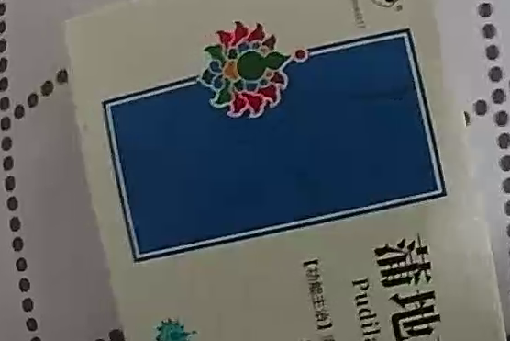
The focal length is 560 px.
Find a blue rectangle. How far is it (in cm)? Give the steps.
Location: (347, 142)
Endpoints: (117, 180), (429, 111)
Apparent span = √((429 - 117)² + (180 - 111)²) = 320 px
Real span ≈ 6.1 cm
Distance = focal length × real span / apparent span = 560 × 6.1 / 320 = 10.7 cm
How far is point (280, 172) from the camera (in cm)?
10.4
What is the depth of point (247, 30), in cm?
10.2
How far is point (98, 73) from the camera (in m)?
0.101
